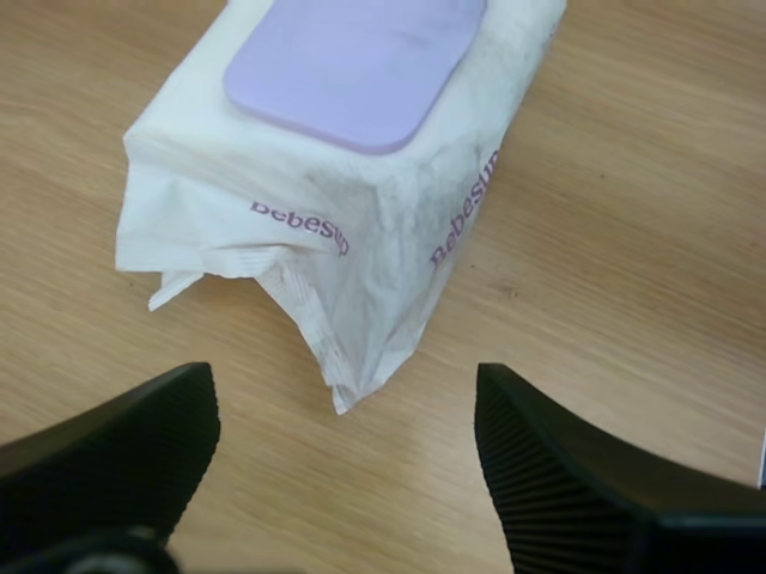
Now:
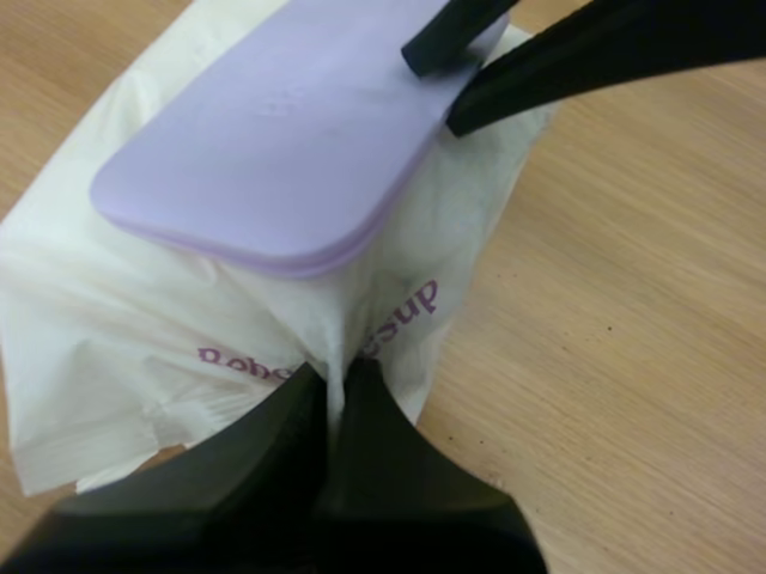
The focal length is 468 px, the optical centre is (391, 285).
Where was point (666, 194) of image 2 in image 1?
[657, 56]
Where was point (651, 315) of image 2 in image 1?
[640, 161]
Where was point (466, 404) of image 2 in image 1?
[483, 242]
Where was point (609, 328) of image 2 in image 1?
[602, 175]
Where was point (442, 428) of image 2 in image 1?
[466, 259]
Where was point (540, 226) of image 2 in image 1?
[538, 101]
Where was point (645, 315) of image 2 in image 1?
[635, 161]
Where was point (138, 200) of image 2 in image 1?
[239, 96]
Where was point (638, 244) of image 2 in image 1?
[629, 104]
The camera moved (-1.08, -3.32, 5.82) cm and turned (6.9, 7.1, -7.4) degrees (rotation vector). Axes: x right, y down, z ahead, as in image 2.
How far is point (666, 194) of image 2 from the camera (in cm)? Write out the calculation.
In image 1: (657, 56)
Lens distortion: small
Without the rotation = (657, 56) rotated by (-6.9, -7.1, 7.4) degrees = (596, 162)
Shift in x = 596 - 666 = -70 px
Pixels from centre = 596 - 391 = 205 px
Depth = (focal length × move right - pixels from centre × move ahead) / shift = (468 × (-1.08) - 205 × 5.82) / (-70) = (-505.44 - 1193.1) / (-70) = -1698.54 / (-70) = 24.3 cm
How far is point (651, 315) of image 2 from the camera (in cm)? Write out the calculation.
In image 1: (640, 161)
Lens distortion: small
Without the rotation = (640, 161) rotated by (-6.9, -7.1, 7.4) degrees = (575, 252)
Shift in x = 575 - 651 = -76 px
Pixels from centre = 575 - 391 = 184 px
Depth = (focal length × move right - pixels from centre × move ahead) / shift = (468 × (-1.08) - 184 × 5.82) / (-76) = (-505.44 - 1070.88) / (-76) = -1576.32 / (-76) = 20.7 cm
